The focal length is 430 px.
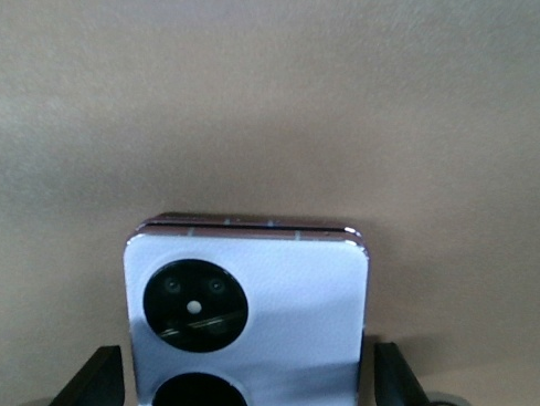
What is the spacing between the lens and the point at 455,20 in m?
0.117

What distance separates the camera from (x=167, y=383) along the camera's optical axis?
0.443 ft

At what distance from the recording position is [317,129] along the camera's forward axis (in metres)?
0.127

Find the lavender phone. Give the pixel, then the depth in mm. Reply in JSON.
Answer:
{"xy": [254, 316], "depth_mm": 127}

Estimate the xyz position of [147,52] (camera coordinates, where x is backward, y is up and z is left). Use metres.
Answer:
(-0.124, 0.044, 0.036)

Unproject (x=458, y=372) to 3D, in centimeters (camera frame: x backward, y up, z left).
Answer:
(-14.9, -5.9, -6.6)

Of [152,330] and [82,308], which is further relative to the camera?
[82,308]

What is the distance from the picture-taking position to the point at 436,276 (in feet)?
0.456

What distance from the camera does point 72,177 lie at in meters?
0.136

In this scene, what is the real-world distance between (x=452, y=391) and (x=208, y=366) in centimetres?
8.8

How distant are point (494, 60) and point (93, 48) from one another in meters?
0.116

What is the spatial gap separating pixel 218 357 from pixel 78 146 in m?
0.078

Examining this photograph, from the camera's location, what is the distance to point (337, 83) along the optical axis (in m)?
0.123

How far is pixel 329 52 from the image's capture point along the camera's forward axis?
0.397 feet

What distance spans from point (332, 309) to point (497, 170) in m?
0.065

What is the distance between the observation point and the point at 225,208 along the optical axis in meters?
0.136

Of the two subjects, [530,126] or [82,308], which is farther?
[82,308]
